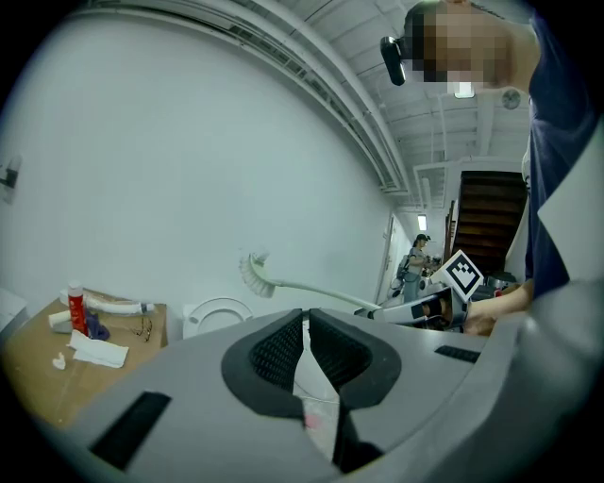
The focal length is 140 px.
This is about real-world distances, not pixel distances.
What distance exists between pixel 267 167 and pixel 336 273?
127.6 centimetres

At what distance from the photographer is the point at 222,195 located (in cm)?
74.7

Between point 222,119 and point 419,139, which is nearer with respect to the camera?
point 222,119

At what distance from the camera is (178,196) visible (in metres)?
0.588

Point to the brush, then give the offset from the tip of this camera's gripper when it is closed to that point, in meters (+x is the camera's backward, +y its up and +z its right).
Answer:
(284, 284), offset (-0.156, -0.031, -0.044)

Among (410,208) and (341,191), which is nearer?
(341,191)

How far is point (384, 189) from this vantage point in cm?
239.3

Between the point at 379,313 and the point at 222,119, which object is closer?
the point at 379,313

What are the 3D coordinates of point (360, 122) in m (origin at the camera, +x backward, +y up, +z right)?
(-1.196, 1.262, 0.612)

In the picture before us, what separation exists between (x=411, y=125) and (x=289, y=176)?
1.759m

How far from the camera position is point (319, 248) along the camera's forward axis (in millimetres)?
1348

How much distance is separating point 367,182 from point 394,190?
747mm

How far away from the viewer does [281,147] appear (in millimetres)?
985

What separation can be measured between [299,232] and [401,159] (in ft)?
5.769

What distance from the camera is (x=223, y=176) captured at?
737mm

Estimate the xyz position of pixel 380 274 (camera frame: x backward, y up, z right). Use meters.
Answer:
(-2.752, -0.725, 1.633)

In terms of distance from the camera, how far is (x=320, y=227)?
1.338m

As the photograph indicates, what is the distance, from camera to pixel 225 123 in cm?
68.4
